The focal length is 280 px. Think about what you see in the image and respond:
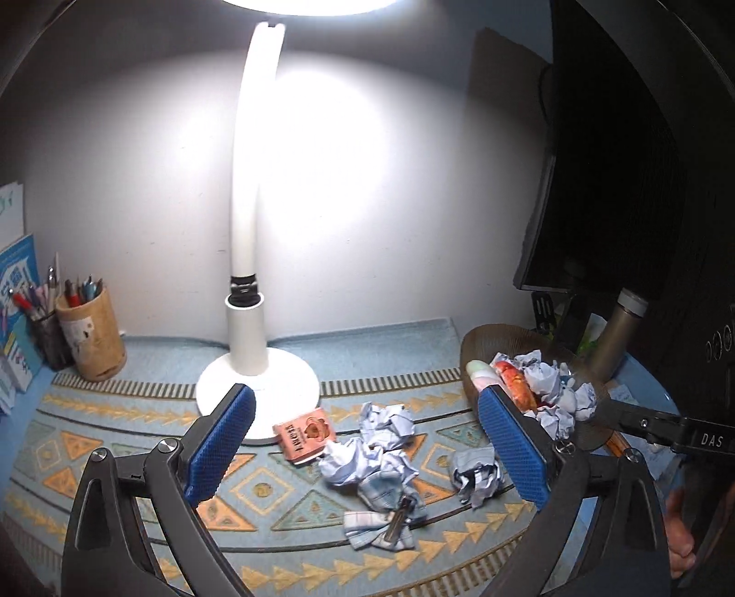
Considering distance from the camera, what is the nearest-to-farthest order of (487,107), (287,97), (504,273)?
(287,97) → (487,107) → (504,273)

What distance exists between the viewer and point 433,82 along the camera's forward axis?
0.285 metres

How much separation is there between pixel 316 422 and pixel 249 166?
264 millimetres

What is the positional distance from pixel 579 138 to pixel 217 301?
55.9cm

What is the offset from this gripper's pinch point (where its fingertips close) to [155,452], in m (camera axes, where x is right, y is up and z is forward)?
(-0.061, -0.008, -0.073)

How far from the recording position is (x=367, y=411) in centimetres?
30.6

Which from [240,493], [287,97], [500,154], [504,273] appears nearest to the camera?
[240,493]

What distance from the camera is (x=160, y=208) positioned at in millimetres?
278

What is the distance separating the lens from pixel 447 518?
0.704 ft

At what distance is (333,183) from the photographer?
0.330 metres

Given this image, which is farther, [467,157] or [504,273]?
[504,273]

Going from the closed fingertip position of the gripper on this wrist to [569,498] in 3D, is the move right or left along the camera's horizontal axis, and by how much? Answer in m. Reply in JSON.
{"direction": "right", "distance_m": 0.049}

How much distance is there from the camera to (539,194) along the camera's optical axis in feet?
0.990

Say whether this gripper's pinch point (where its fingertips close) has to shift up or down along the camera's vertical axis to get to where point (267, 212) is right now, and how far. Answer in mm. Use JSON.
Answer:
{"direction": "up", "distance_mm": 152}

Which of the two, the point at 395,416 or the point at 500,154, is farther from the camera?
the point at 500,154

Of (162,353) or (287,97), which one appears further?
(162,353)

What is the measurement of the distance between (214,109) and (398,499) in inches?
17.98

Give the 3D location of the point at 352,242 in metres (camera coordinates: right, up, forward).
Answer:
(-0.016, 0.086, 0.376)

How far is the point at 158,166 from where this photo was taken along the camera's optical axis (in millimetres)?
251

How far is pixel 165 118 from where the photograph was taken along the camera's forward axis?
22.3 centimetres

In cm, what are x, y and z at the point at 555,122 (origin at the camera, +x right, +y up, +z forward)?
(24.5, 23.6, 24.1)

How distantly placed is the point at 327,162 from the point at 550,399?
0.413 meters

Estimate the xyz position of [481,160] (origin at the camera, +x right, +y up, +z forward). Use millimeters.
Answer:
(176, 220, 358)

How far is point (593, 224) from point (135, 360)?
734 mm

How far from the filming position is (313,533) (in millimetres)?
190

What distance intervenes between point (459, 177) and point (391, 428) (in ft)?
1.138

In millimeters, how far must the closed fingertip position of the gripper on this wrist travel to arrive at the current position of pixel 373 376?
275
